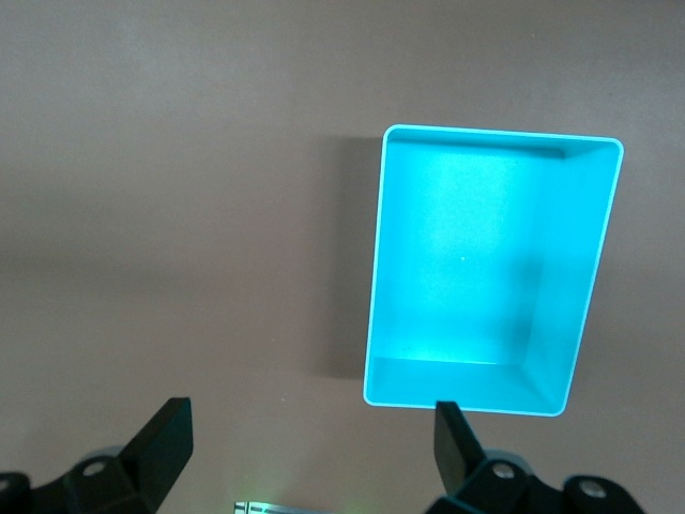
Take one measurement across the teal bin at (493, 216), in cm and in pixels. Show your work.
Actual size ≈ 25.3 cm
Edge pixels: (374, 262), (594, 279)
Apparent size = √((594 − 374)² + (279 − 262)²) = 221 px
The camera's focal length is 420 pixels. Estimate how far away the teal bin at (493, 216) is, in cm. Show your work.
Distance from the camera = focal length × actual size ÷ apparent size = 420 × 25.3 ÷ 221 = 48.1 cm
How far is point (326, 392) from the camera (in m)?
0.605
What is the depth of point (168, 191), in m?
0.536
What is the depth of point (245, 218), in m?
0.543
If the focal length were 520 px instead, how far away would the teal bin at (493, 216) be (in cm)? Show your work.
Distance from the camera = focal length × actual size ÷ apparent size = 520 × 25.3 ÷ 221 = 59.5 cm
